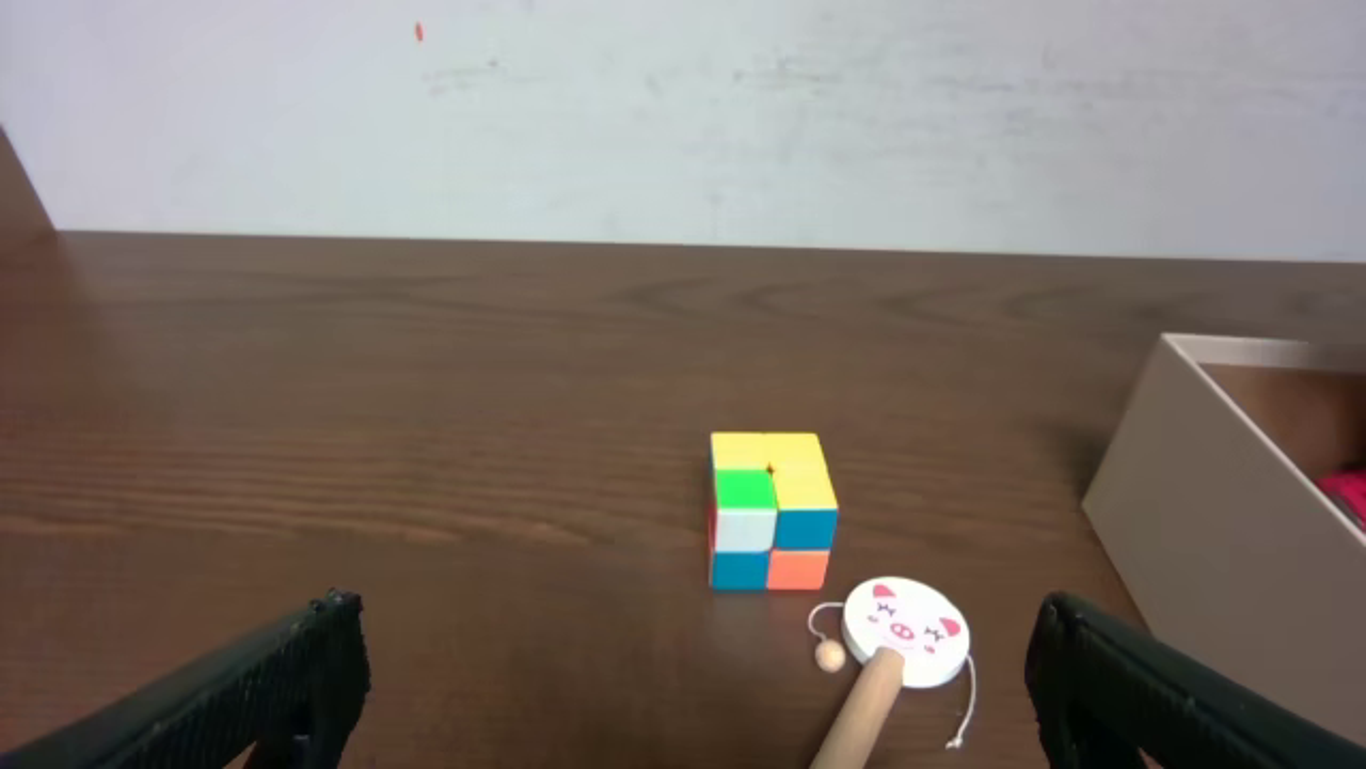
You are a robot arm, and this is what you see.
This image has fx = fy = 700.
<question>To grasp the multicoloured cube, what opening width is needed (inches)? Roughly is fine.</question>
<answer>2</answer>
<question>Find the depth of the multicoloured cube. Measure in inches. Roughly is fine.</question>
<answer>11</answer>
